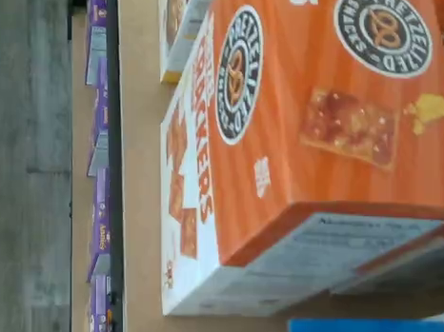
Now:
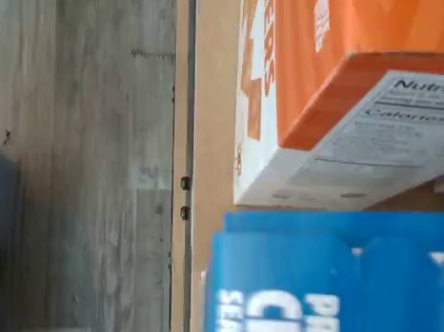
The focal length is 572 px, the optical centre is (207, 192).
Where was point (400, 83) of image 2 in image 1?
[321, 220]
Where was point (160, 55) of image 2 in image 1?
[56, 172]
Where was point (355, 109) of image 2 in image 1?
[287, 238]
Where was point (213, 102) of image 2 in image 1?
[141, 224]
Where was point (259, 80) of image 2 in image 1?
[193, 209]
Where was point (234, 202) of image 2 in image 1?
[164, 313]
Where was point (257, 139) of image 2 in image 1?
[193, 257]
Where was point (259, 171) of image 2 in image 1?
[197, 285]
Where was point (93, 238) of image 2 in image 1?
out of view
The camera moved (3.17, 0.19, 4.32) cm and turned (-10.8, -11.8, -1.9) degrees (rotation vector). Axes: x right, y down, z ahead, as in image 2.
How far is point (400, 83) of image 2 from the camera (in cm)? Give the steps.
Match in image 1: (321, 220)
Lens distortion: small
With the camera's turn undone = (321, 220) rotated by (10.8, 11.8, 1.9) degrees = (453, 116)
Shift in x = 453 - 400 = 53 px
Pixels from centre = 453 - 207 = 246 px
Depth = (focal length * move right - pixels from centre * move ahead) / shift = (572 * 3.17 - 246 * 4.32) / 53 = (1813.24 - 1062.72) / 53 = 750.52 / 53 = 14.2 cm
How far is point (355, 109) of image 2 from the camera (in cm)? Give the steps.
Match in image 1: (287, 238)
Lens distortion: small
With the camera's turn undone = (287, 238) rotated by (10.8, 11.8, 1.9) degrees = (413, 134)
Shift in x = 413 - 355 = 58 px
Pixels from centre = 413 - 207 = 206 px
Depth = (focal length * move right - pixels from centre * move ahead) / shift = (572 * 3.17 - 206 * 4.32) / 58 = (1813.24 - 889.92) / 58 = 923.32 / 58 = 15.9 cm
